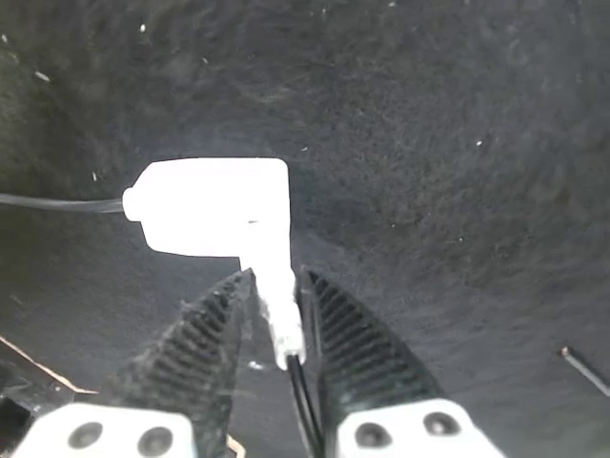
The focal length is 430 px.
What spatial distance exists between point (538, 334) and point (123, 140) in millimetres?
173

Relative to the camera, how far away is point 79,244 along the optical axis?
0.581 feet

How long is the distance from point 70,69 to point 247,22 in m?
0.058

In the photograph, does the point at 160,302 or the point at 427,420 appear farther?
the point at 160,302

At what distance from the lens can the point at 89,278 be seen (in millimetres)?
188

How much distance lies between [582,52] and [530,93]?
0.015 metres

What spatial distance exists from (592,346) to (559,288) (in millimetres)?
38

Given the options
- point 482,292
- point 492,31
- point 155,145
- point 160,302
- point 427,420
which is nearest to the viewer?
point 427,420

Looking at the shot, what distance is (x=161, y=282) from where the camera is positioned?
0.184 meters

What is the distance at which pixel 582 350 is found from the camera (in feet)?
0.578

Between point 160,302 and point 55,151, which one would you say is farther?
point 160,302

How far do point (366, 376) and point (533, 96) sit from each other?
0.089 m

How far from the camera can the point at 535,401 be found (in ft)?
0.654

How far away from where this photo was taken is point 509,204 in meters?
0.141

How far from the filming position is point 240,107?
132mm

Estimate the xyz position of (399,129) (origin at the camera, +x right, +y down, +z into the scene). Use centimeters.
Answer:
(3.0, -2.8, 13.0)

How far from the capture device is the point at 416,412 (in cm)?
7.7

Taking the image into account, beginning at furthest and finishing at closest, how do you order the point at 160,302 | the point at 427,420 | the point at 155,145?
the point at 160,302 > the point at 155,145 > the point at 427,420

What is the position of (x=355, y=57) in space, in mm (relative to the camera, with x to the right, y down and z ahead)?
(15, -45, 119)

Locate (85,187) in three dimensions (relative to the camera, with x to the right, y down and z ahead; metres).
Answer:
(-0.078, -0.013, 0.159)

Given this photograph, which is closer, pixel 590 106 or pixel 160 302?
pixel 590 106

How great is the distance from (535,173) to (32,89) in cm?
15.9

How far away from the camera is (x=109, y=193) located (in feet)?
0.523
